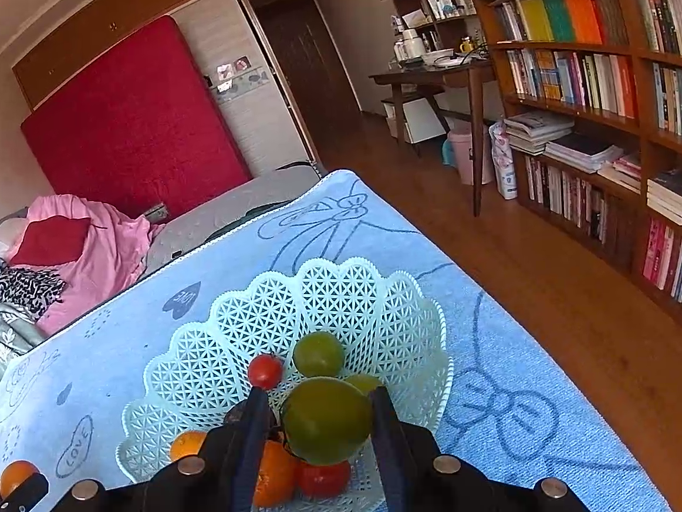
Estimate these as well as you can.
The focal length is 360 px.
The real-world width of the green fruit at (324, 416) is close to 2.9 centimeters.
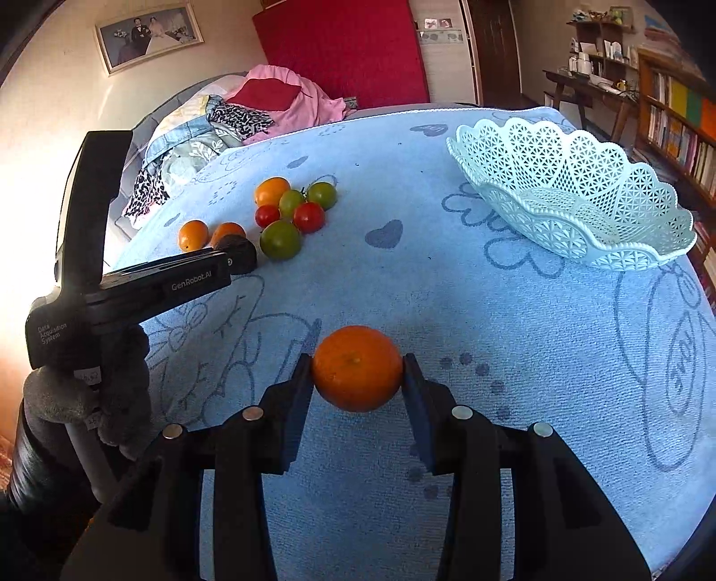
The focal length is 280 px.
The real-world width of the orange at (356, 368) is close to 3.7 centimeters.
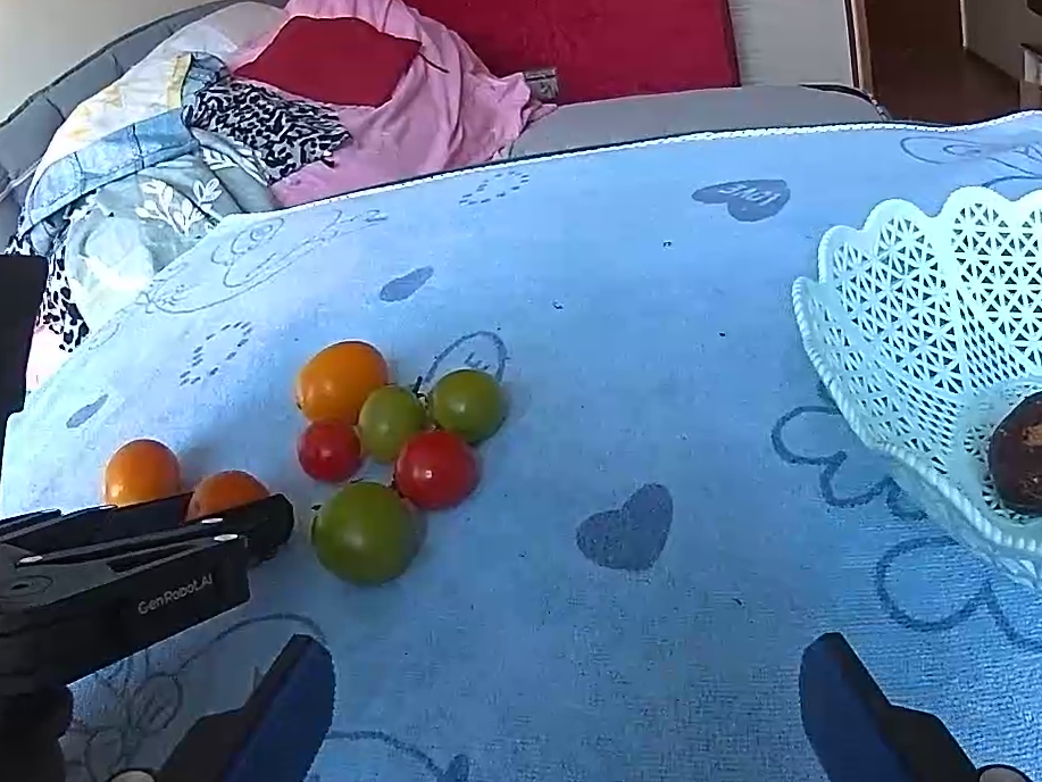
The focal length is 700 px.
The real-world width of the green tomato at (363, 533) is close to 3.5 centimeters.
